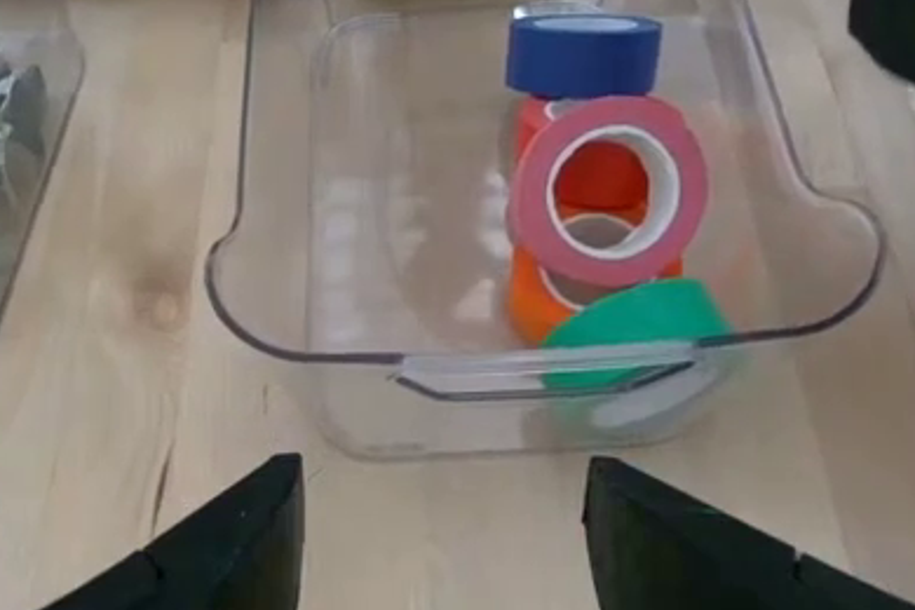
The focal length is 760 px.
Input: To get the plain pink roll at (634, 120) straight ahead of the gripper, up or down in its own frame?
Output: up
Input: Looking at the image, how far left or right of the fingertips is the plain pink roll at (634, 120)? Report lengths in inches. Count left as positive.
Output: -2.9
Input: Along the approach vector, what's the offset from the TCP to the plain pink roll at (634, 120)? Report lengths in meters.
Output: 0.164
